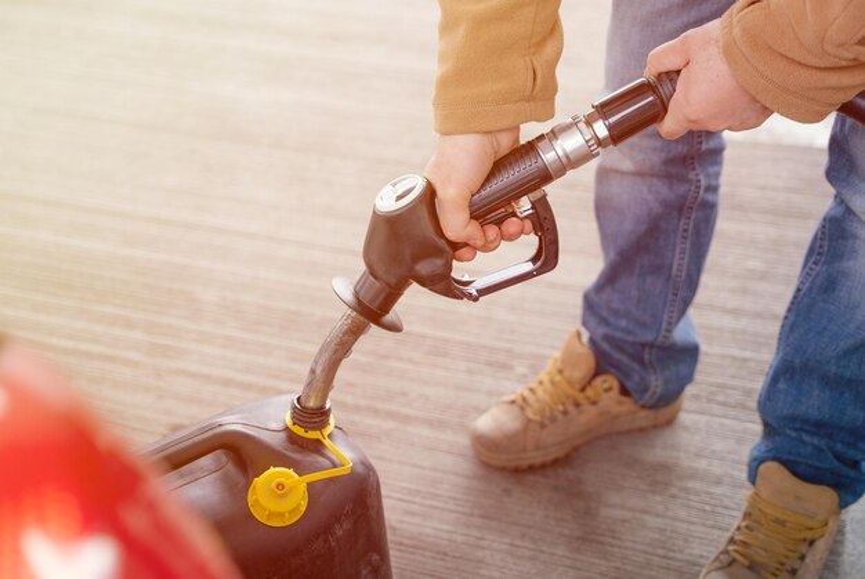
The fuel nozzle located at (492, 203) — how wide is it in reality? roughly 0.13m
how wide the beige sneaker located at (560, 412) is? roughly 0.10m
Need to know how long the fuel nozzle located at (492, 203) is before moving on. roughly 0.46m
Set the gripper width for the nozzle handle grip located at (510, 180): how wide is it? roughly 0.04m
Would a ruler show the yellow can cap located at (278, 496) as wider than 0.03m? (Y/N) Y
How far is the yellow can cap located at (278, 496) from where the picture was taken? roughly 1.37m
Can you estimate how long the beige sneaker located at (560, 412) is? roughly 0.25m
